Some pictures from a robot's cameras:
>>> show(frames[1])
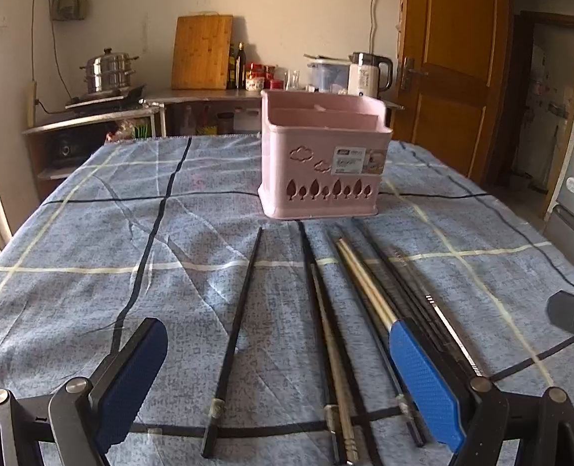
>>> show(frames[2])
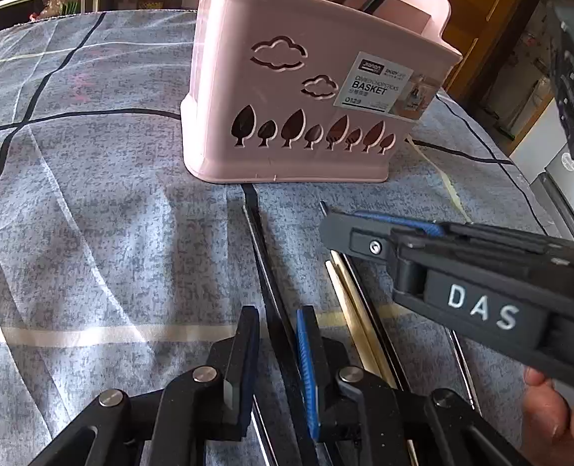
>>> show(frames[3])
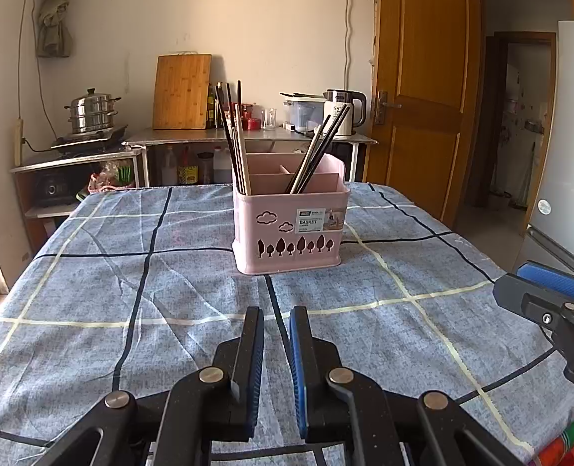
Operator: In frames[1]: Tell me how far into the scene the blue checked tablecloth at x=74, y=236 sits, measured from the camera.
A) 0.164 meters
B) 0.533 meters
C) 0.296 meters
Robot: C
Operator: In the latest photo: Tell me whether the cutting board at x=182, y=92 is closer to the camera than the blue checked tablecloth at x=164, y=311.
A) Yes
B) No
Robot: B
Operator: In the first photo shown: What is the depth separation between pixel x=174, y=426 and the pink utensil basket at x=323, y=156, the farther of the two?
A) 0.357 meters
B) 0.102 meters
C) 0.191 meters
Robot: C
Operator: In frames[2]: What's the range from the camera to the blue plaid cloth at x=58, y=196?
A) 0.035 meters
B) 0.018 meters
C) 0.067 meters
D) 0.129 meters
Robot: D
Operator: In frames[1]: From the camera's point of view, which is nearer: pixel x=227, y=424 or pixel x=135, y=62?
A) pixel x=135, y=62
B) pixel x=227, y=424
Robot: B
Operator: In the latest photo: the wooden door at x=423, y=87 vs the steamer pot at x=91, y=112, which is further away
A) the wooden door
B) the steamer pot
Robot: A
